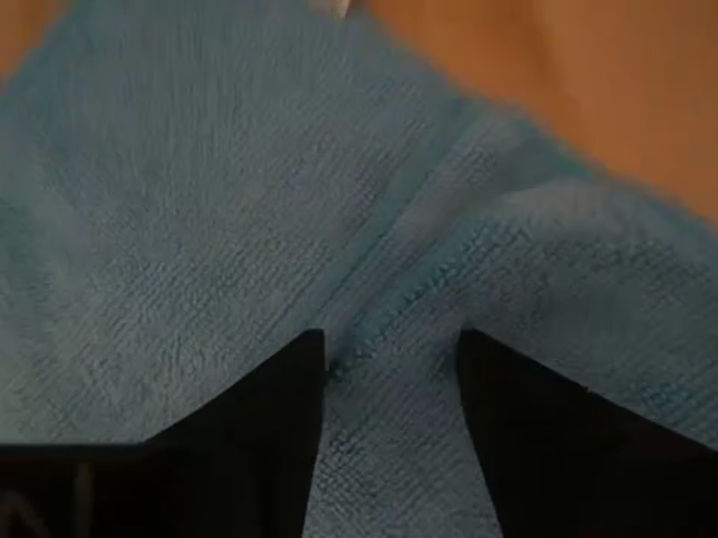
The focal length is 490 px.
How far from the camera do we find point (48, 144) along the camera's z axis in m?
0.127

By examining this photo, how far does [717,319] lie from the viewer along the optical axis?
113mm

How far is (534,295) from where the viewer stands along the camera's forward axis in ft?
0.378

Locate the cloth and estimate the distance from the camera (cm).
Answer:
[376, 284], 11.9 cm

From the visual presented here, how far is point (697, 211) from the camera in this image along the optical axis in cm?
12.0

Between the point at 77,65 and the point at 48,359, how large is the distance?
0.078 meters

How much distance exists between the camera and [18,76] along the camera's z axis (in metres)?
0.128

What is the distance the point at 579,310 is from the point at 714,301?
0.104 feet

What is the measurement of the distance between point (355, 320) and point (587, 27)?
0.311 feet

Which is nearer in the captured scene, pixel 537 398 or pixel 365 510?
pixel 537 398

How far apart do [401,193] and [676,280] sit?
2.70 inches

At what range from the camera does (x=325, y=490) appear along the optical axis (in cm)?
11.6

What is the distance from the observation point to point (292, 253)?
0.123m

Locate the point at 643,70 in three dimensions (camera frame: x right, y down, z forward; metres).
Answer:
(0.072, -0.050, 0.122)

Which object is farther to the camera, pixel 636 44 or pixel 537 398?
pixel 636 44

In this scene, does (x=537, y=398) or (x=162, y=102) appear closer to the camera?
(x=537, y=398)

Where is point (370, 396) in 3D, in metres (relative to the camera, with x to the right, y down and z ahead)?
(0.003, 0.031, 0.116)

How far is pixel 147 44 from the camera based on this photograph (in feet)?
0.417
